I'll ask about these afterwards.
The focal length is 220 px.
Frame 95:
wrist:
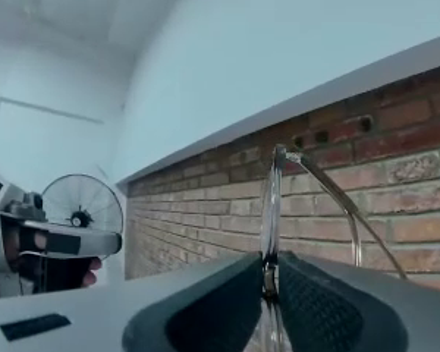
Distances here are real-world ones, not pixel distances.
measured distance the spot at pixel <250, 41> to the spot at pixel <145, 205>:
147 cm.
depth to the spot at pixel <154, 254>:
147 cm.
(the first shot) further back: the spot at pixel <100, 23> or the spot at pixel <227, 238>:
The spot at pixel <100, 23>.
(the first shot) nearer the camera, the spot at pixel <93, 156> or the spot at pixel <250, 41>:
The spot at pixel <250, 41>.
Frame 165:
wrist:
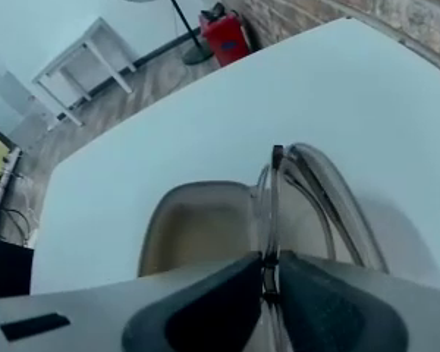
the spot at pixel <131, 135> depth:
33 cm.
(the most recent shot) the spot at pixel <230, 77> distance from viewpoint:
30 cm.
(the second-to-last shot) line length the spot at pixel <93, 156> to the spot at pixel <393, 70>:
269 cm.
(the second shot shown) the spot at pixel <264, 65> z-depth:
28 cm.
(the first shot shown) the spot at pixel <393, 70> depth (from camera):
28 cm.
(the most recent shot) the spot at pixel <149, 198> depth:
26 cm.
